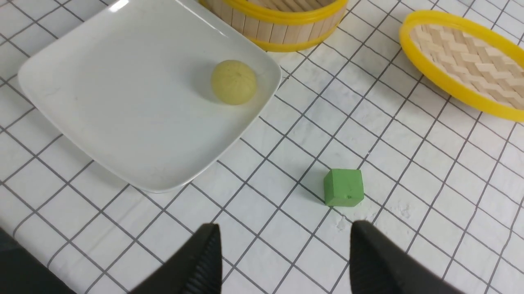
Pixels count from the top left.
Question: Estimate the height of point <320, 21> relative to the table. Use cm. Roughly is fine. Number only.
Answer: 5

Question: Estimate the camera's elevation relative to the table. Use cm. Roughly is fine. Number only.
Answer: 40

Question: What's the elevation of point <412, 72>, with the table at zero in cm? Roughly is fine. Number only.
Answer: 0

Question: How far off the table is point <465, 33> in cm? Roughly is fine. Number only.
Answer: 3

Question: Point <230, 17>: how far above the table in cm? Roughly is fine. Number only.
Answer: 3

